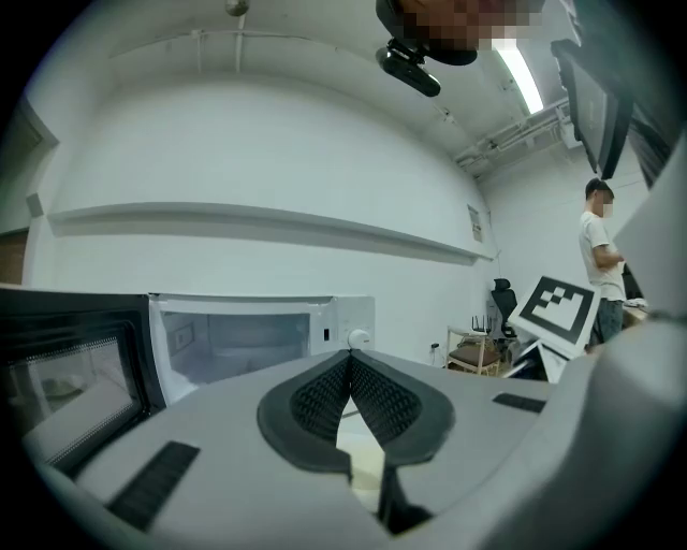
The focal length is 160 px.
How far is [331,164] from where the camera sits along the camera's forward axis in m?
1.025

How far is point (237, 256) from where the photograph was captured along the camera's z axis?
86.0 centimetres

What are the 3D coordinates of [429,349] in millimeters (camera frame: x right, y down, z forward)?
(838, 769, 1439)

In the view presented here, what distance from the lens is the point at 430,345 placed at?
1.449m

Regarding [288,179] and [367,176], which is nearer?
[288,179]

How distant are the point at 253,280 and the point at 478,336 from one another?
154.8 cm

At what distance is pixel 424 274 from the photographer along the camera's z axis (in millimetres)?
1486

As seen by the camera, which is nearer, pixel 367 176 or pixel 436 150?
pixel 367 176

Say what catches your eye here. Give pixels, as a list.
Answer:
- person [601, 254]

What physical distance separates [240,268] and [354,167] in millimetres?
1071

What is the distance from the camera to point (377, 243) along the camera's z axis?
1.285 meters

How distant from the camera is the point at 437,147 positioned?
176.6 centimetres

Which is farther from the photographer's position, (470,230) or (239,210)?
(470,230)

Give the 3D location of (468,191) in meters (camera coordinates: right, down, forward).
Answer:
(1.856, -1.245, 1.972)

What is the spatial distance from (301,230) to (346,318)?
2.941 ft

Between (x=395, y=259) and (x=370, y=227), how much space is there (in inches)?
15.15

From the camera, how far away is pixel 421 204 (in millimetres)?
1383

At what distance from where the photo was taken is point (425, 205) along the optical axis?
1.413 metres
